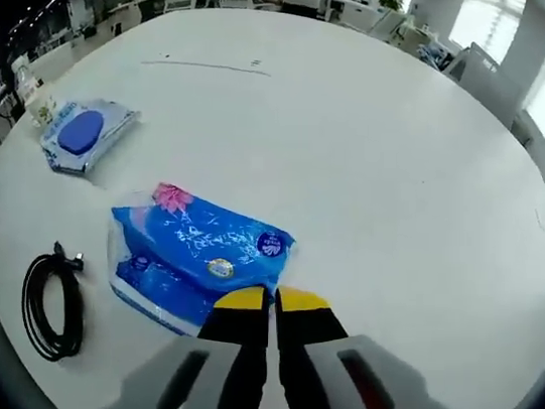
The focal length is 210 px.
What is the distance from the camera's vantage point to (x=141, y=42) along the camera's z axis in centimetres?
38.3

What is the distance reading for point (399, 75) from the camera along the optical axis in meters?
0.383

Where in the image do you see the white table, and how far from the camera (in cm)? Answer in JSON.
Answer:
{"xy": [379, 159], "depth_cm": 22.4}

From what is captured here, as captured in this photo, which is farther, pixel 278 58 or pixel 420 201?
pixel 278 58

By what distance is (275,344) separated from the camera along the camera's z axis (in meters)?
0.131

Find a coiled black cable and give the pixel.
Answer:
(51, 300)

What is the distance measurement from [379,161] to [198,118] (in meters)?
0.218

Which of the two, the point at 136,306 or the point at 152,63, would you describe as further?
the point at 152,63

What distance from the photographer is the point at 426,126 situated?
0.283 meters

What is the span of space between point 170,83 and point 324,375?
369 millimetres

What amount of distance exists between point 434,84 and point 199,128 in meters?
0.664

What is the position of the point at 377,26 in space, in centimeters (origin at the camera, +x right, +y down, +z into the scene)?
(86.9, -144.8, 113.0)

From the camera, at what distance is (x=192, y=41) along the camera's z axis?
362 mm

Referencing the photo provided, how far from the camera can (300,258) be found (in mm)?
164

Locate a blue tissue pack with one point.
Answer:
[187,255]

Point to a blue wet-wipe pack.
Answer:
[85,135]

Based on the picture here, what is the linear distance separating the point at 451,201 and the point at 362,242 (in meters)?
0.165

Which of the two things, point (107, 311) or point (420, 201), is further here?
point (420, 201)

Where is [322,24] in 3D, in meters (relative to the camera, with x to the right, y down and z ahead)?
(0.180, -0.632, 0.539)

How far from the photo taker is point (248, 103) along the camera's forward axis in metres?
0.248

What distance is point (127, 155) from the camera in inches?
7.69
